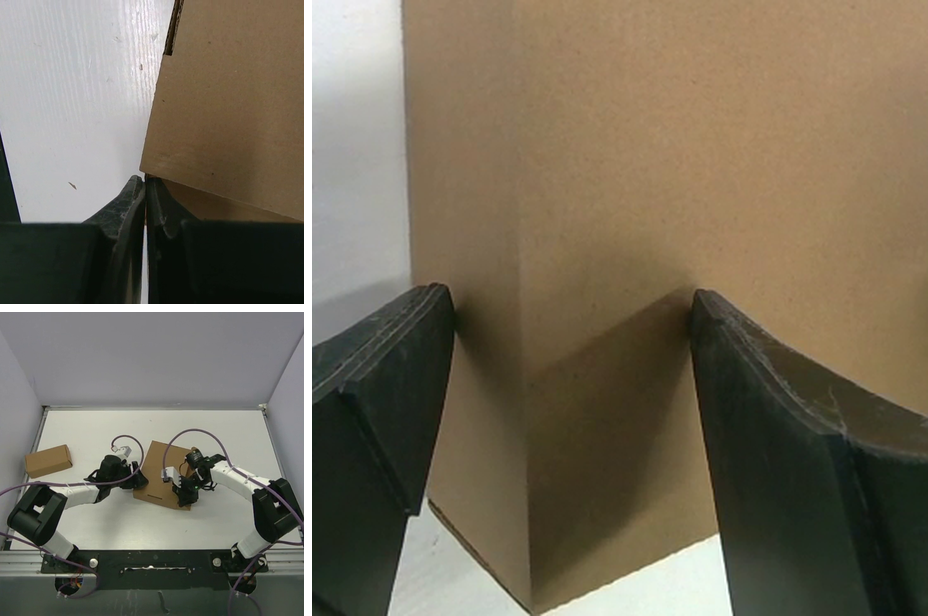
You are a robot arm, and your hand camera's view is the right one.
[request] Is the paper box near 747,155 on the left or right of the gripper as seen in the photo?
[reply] Relative to my fingers, the paper box near 747,155 is on my right.
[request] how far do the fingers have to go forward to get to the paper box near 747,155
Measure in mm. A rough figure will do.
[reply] Projected onto the approach axis, the distance from the fingertips to the paper box near 747,155 comes to 32 mm.
